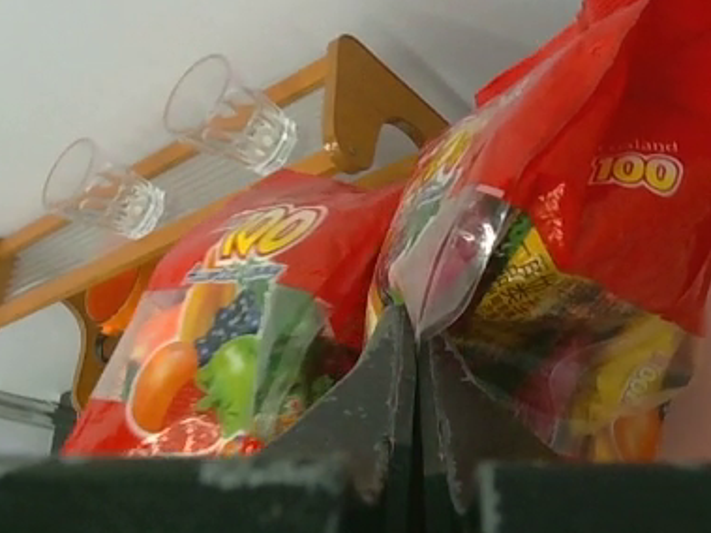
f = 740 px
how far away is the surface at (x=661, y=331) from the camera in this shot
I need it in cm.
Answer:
14.7 centimetres
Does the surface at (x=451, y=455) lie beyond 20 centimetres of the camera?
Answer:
No
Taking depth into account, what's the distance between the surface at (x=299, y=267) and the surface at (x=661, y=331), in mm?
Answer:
137 millimetres
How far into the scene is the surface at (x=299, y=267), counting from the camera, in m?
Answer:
0.256 metres
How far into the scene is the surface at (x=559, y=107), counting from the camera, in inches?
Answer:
5.2 inches
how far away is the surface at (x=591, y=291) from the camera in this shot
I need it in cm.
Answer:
13.3 centimetres
